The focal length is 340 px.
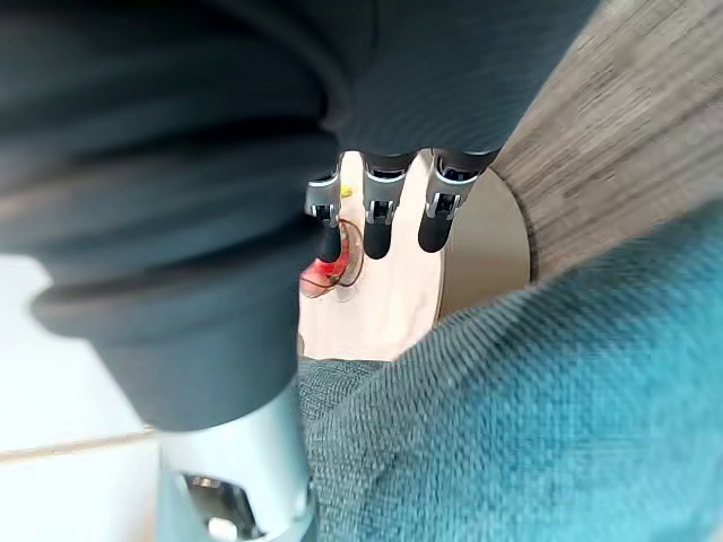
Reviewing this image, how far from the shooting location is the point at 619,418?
0.094 m

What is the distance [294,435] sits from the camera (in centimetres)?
8.1

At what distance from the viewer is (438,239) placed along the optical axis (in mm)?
178

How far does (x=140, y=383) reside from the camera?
62 mm

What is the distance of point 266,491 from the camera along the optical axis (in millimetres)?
80

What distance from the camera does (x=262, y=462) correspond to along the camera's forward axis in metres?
0.076

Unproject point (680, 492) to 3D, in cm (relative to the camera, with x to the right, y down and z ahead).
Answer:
(8.3, 5.2, 8.4)

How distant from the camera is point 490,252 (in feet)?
2.083

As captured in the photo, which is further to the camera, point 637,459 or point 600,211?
point 600,211

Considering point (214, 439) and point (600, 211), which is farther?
point (600, 211)

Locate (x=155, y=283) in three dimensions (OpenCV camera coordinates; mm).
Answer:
(-30, 0, 52)

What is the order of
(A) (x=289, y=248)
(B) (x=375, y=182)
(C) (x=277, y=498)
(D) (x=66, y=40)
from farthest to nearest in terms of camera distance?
(B) (x=375, y=182) → (C) (x=277, y=498) → (A) (x=289, y=248) → (D) (x=66, y=40)

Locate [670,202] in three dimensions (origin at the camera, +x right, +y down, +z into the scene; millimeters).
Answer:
(479, -124, 513)

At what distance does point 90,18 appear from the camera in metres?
0.037

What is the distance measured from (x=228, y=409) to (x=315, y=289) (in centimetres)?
70.0

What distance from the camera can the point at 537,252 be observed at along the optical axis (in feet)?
2.193

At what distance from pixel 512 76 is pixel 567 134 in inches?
27.31

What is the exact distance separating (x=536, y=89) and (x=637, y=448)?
90 millimetres

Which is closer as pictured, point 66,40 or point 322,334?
point 66,40

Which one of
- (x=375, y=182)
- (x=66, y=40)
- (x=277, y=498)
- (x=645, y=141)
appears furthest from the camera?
(x=645, y=141)

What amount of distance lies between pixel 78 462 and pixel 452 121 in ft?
3.248

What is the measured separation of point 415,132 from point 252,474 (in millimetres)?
86

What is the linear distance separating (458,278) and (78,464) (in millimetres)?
878
